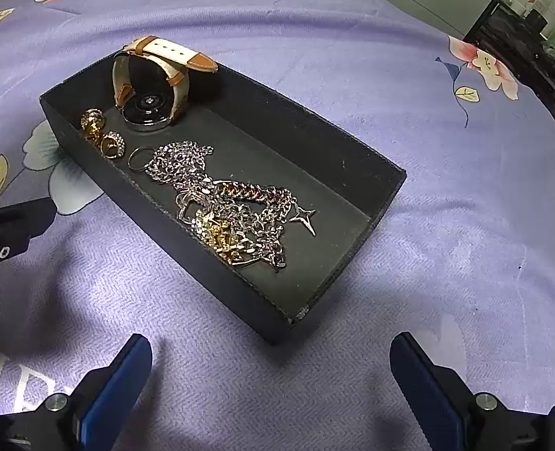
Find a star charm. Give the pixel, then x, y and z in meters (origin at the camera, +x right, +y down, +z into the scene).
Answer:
[305,218], at (0.015, -0.004, 0.170)

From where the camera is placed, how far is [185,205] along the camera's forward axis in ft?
0.532

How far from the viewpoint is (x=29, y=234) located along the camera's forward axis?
0.321 ft

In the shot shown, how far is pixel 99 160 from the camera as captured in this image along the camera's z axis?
0.129 m

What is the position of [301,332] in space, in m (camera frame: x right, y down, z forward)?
(0.011, 0.048, 0.138)

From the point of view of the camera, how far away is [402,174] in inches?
5.61

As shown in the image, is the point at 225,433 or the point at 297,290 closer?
the point at 225,433

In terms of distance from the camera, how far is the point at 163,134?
0.190 metres

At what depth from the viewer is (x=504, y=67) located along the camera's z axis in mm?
367

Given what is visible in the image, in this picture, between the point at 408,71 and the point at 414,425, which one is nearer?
the point at 414,425

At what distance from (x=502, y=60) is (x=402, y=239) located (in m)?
0.702

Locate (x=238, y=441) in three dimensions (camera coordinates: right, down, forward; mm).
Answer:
(-16, 88, 108)

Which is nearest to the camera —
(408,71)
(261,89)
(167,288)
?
(167,288)

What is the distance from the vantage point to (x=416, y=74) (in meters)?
0.282

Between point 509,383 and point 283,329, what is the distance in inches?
5.70

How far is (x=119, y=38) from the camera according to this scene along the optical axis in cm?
23.4

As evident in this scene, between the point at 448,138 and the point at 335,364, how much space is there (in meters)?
0.209

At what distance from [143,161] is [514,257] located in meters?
0.253
